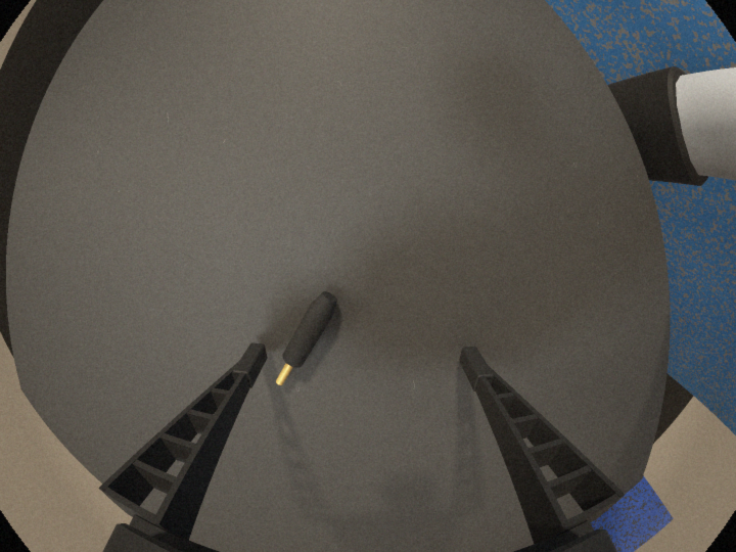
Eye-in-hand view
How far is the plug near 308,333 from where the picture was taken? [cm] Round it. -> Roughly 11 centimetres
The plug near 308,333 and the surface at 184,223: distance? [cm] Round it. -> Roughly 8 centimetres
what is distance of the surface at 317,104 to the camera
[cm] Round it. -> Roughly 9 centimetres
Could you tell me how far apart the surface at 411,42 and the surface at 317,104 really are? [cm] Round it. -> Roughly 5 centimetres
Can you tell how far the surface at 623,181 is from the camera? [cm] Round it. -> Roughly 10 centimetres
